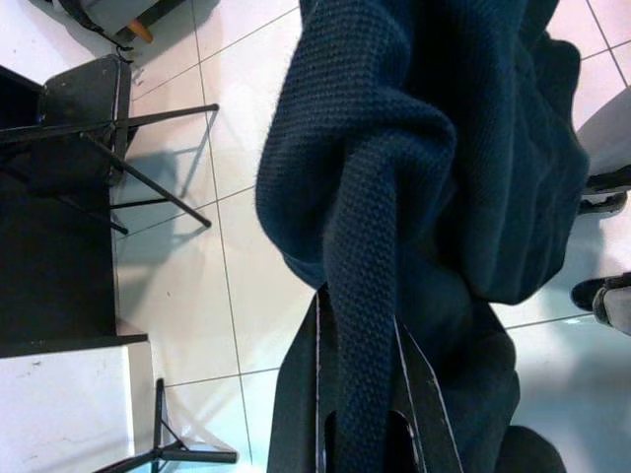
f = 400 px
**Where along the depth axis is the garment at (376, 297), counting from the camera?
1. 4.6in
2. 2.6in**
2. 2.6in

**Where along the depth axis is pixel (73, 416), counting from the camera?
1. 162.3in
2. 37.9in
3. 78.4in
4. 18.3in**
2. 37.9in

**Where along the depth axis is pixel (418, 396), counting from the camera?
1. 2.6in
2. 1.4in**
1. 2.6in

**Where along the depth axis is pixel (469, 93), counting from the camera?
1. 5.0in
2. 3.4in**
2. 3.4in

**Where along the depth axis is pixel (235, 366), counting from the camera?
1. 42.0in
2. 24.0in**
1. 42.0in

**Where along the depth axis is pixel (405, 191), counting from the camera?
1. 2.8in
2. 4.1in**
1. 2.8in

